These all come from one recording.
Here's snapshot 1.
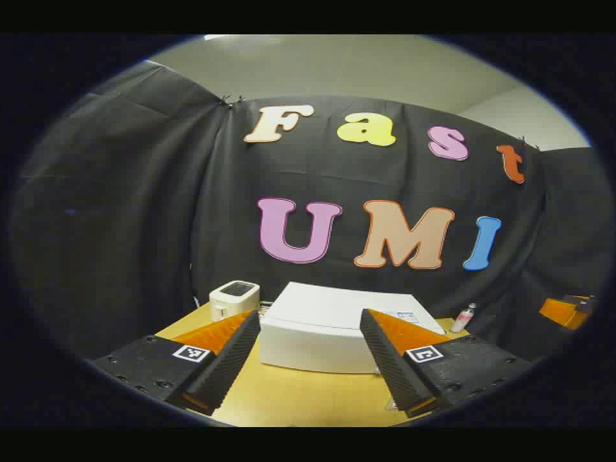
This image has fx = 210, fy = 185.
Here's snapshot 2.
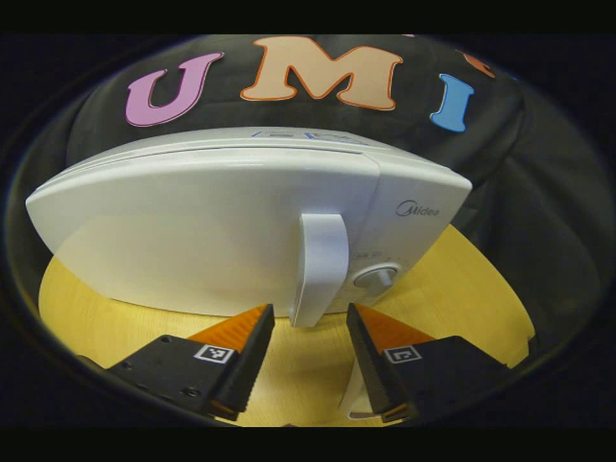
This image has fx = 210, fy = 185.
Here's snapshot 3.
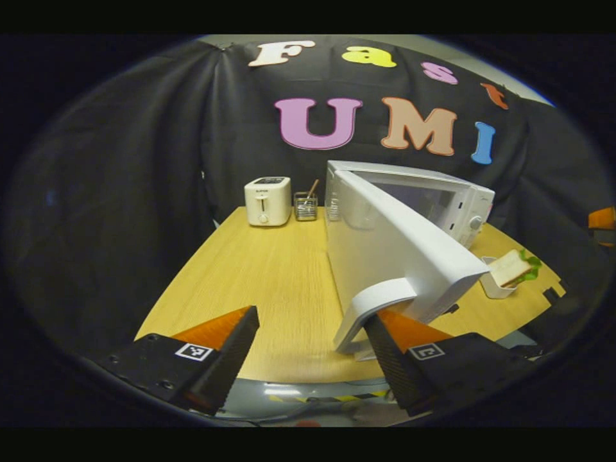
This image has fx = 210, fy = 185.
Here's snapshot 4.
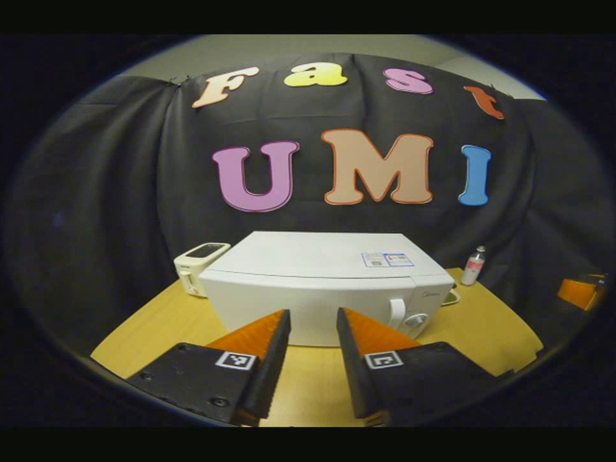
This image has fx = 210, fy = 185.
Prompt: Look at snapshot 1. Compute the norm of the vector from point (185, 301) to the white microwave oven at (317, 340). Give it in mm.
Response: Around 708 mm.

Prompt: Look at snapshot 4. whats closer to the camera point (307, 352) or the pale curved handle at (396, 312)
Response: The pale curved handle at (396, 312) is closer to the camera.

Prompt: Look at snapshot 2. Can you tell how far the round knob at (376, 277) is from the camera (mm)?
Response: I'd estimate 165 mm.

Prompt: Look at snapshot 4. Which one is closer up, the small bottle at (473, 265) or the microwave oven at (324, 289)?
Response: That's the microwave oven.

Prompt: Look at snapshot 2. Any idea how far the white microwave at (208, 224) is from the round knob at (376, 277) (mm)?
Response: Close to 140 mm.

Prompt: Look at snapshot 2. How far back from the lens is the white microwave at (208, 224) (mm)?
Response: About 115 mm.

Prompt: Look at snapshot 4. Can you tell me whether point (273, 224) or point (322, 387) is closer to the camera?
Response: Point (322, 387) is nearer.

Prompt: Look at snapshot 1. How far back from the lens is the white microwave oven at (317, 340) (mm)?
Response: About 315 mm.

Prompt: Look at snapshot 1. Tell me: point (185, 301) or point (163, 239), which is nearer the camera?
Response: I'd say point (163, 239).

